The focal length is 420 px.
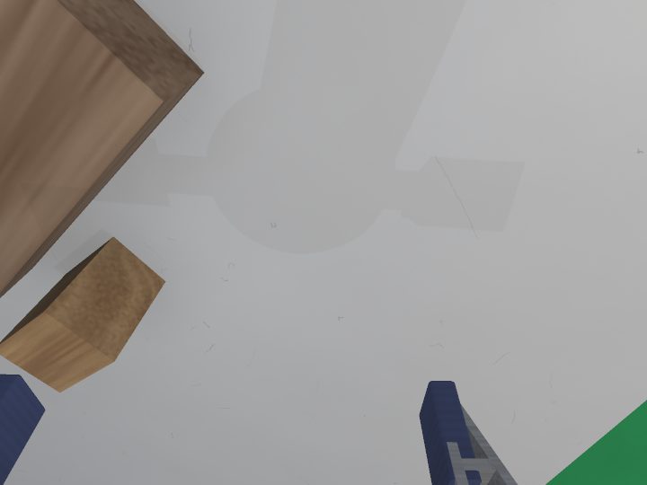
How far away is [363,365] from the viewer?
0.25 metres

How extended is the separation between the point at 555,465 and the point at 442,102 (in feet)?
0.89

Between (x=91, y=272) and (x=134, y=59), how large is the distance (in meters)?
0.11

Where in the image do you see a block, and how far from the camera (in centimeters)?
[74,111], 13.4 centimeters

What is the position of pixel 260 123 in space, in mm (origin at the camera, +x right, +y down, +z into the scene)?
(-26, -49, 170)

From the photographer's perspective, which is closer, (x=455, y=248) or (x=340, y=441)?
(x=455, y=248)

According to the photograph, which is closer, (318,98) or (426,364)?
(318,98)

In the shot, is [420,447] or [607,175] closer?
[607,175]

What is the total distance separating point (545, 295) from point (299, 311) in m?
0.12

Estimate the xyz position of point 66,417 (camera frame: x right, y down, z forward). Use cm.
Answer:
(-19.6, 13.4, 31.9)

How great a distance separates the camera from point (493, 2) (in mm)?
138

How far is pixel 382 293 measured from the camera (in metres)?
0.21

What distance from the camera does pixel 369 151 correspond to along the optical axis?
0.17 m

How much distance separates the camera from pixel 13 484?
15.79 inches

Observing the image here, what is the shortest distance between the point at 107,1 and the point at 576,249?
0.684 feet

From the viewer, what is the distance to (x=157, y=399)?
292 millimetres

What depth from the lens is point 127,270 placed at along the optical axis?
0.21 metres

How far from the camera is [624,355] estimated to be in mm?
222
